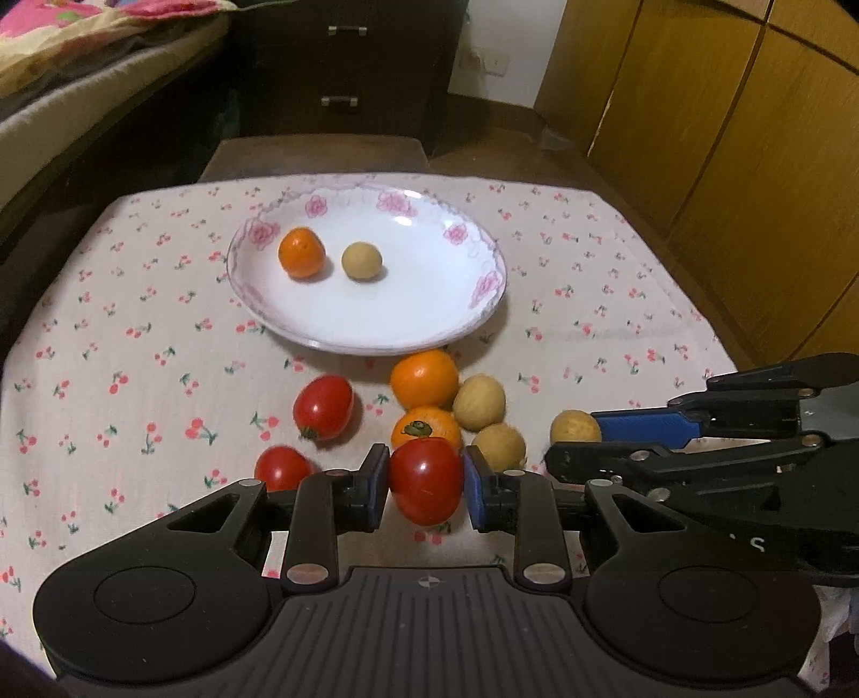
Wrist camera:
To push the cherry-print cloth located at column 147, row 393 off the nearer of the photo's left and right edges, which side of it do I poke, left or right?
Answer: right
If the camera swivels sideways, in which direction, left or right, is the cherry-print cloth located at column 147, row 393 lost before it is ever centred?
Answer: right
